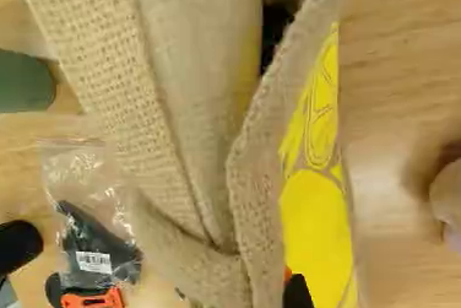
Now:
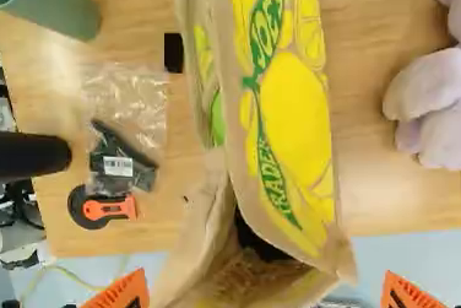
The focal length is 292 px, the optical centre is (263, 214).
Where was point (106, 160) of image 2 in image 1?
[79, 255]
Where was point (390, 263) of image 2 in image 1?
hidden
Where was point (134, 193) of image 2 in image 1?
[117, 285]
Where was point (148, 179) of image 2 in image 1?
[132, 273]
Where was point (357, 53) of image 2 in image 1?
[394, 122]
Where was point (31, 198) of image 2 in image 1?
hidden
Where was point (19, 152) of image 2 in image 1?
out of view
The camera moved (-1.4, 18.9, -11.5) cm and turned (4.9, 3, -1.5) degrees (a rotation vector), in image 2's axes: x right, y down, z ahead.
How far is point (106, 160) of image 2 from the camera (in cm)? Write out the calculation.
Same point in image 1: (79, 255)
Lens distortion: small
Without the rotation = (79, 255) rotated by (-4.9, -3, 1.5) degrees = (52, 277)
Disparity in y = 277 − 160 = 117 px
Pixels from centre = 277 − 214 = 63 px
Depth = (focal length × move down − pixels from centre × move ahead) ÷ disparity = (292 × 18.9 − 63 × (-11.5)) ÷ 117 = (5518.8 − (-724.5)) ÷ 117 = 6243.3 ÷ 117 = 53.4 cm
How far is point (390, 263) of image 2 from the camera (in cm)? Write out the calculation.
Same point in image 1: hidden, so can't triangulate
Estimated depth ≈ 127.4 cm
